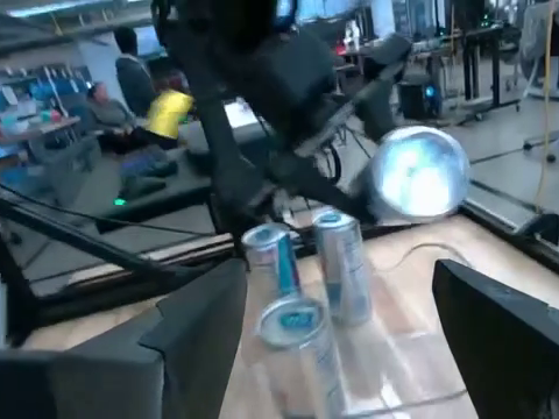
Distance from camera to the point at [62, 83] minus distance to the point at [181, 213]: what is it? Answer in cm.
299 cm.
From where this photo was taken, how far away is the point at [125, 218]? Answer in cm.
90 cm.
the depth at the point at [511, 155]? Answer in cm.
326 cm.
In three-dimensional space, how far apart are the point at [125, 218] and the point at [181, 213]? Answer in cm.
13 cm.
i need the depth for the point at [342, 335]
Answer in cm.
44 cm.
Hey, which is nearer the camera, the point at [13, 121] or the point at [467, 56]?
The point at [13, 121].
